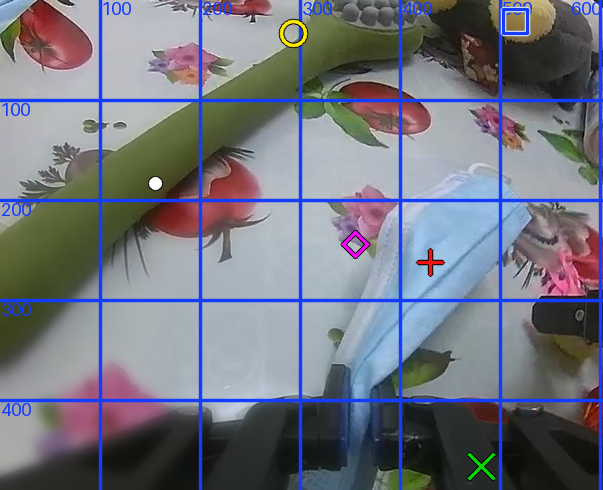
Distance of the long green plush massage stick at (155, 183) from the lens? ~217mm.
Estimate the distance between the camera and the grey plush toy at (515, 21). ~345mm.
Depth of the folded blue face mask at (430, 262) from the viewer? ~167mm.
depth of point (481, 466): ~69mm.
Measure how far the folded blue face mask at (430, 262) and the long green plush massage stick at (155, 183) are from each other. ~129mm.
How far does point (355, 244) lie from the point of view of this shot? ~244mm.
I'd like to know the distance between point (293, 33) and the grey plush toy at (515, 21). ~190mm.
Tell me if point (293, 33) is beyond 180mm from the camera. Yes.
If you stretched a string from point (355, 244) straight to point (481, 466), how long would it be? ~178mm.
